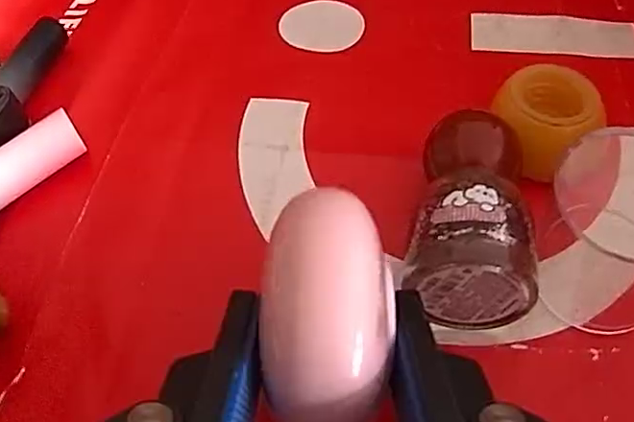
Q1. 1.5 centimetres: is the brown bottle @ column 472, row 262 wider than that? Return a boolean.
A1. true

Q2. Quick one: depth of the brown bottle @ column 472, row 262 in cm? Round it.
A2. 12 centimetres

